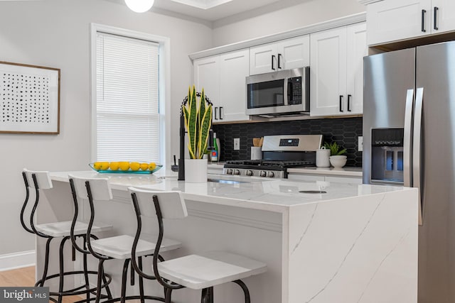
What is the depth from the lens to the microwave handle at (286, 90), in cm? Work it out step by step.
Opposite edges: (285, 78), (286, 105)
True size parallel to the image plane ≈ 26.5 cm
Size in pixels = √((286 − 285)² + (105 − 78)²) = 27 px
Focal length ≈ 450 px
Depth = focal length × true size / size in pixels = 450 × 26.5 / 27 = 441.7 cm
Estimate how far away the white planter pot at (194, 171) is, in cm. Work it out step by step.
Opposite edges: (196, 159), (196, 183)
True size parallel to the image plane ≈ 13.2 cm
Size in pixels = 183 − 159 = 24 px
Depth = focal length × true size / size in pixels = 450 × 13.2 / 24 = 247.5 cm
